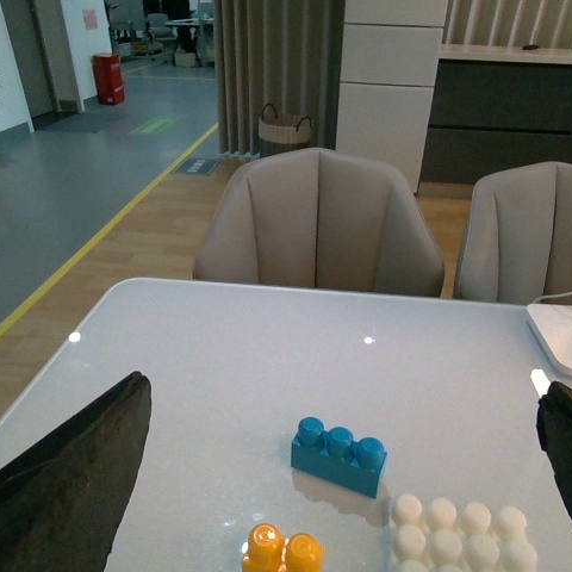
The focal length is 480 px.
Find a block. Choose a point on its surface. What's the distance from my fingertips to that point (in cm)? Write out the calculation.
Where the fingertips would meet: pixel (341, 392), depth ≈ 10.2 cm
Block: pixel (328, 455), depth ≈ 47.4 cm
Forward = object depth - fingertip depth = 47.4 - 10.2 = 37.2 cm
Right of the fingertips ≈ 2.0 cm
Down from the fingertips ≈ 14.2 cm
Total distance = sqrt(forward^2 + right^2 + down^2) = sqrt(37.2^2 + 2.0^2 + 14.2^2) = 39.9 cm
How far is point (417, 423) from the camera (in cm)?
57.5
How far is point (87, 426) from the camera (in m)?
0.080
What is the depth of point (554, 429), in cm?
9.3
